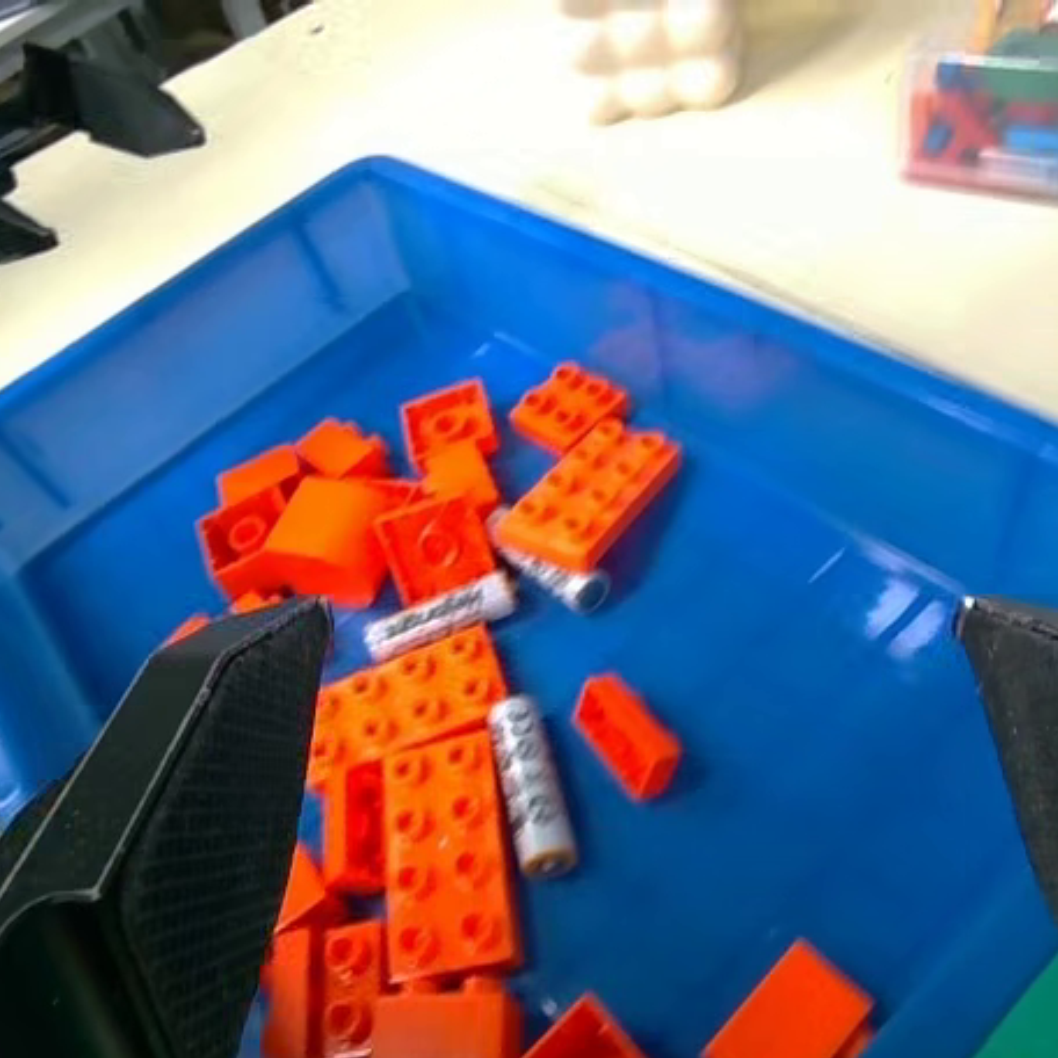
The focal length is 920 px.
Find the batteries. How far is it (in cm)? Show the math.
Position in the image: (530, 785)
Opposite edges: (508, 699), (551, 873)
Apparent span = √((551 - 508)² + (873 - 699)²) = 179 px
Real span ≈ 4.5 cm
Distance = focal length · real span / apparent span = 920 · 4.5 / 179 = 23.1 cm
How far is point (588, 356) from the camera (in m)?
0.319
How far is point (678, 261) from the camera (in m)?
0.372
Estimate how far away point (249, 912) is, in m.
0.075
